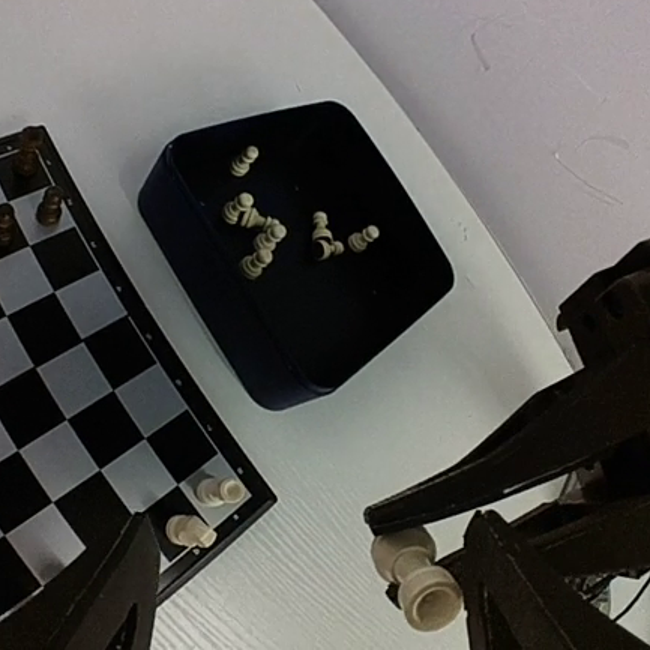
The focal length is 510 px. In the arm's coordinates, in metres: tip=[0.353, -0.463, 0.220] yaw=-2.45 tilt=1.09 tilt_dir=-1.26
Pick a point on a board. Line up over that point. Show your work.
Board: pixel (24, 410)
Where the gripper would land: (99, 534)
Offset right in the picture ≈ -0.048 m
Offset up in the picture ≈ 0.057 m
Picture right, in the arm's axes = (cos(yaw), sin(yaw)) = (cos(-2.45), sin(-2.45)) = (-0.770, -0.638)
Picture up, in the arm's axes = (-sin(yaw), cos(yaw)) = (0.638, -0.770)
Move = offset right × picture right + offset up × picture up = -0.048 × (-0.770, -0.638) + 0.057 × (0.638, -0.770) = (0.073, -0.013) m
Goal = tip + move = (0.353, -0.463) + (0.073, -0.013) = (0.426, -0.476) m
Length of the move = √(0.073² + (-0.013)²) = 0.074 m
Already lined up (within 0.02 m)? 0.074 ≥ 0.02, so no
